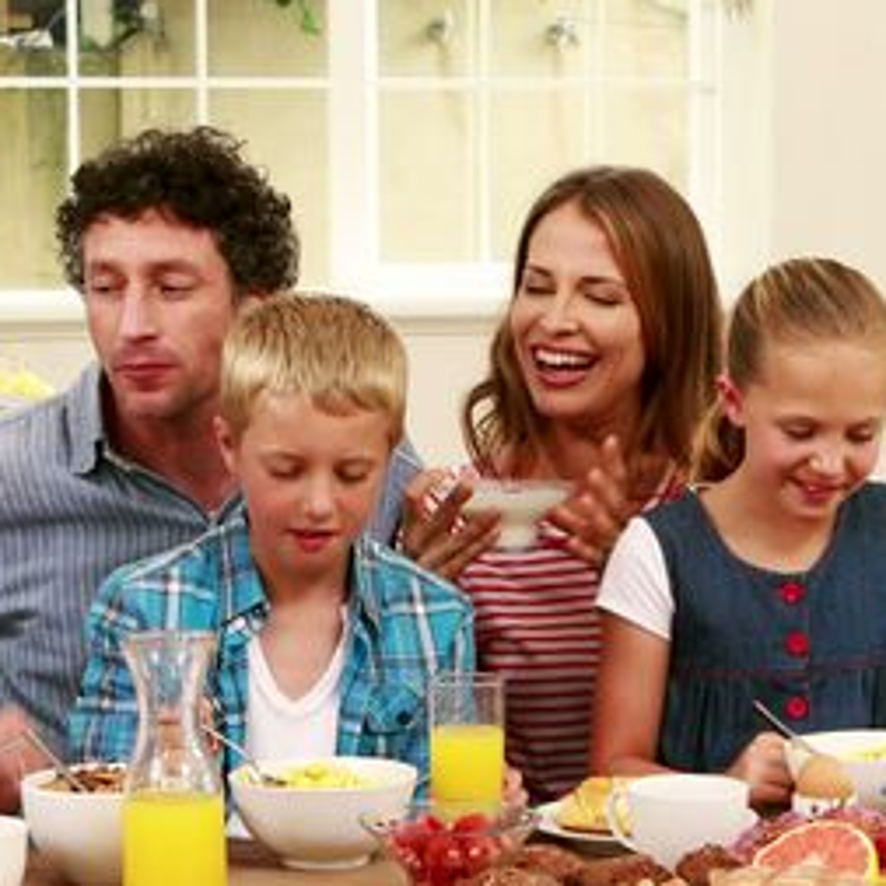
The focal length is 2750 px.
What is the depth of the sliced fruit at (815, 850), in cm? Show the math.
Edge pixels: (752, 855), (880, 869)
True size ~ 9.3 cm
Size in the image = sqrt((880 - 752)**2 + (869 - 855)**2) = 129 px
Distance from the camera = focal length * true size / size in the image = 2750 * 9.3 / 129 = 198.3 cm
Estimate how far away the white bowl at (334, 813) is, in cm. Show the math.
Edge pixels: (236, 811), (415, 801)
True size ~ 14.3 cm
Size in the image = sqrt((415 - 236)**2 + (811 - 801)**2) = 179 px
Distance from the camera = focal length * true size / size in the image = 2750 * 14.3 / 179 = 219.7 cm
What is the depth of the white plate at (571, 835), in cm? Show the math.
Edge pixels: (536, 812), (623, 845)
True size ~ 7.7 cm
Size in the image = sqrt((623 - 536)**2 + (845 - 812)**2) = 93 px
Distance from the camera = focal length * true size / size in the image = 2750 * 7.7 / 93 = 227.7 cm
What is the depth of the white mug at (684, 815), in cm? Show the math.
Edge pixels: (608, 821), (758, 821)
True size ~ 11.7 cm
Size in the image = 758 - 608 = 150 px
Distance from the camera = focal length * true size / size in the image = 2750 * 11.7 / 150 = 214.5 cm
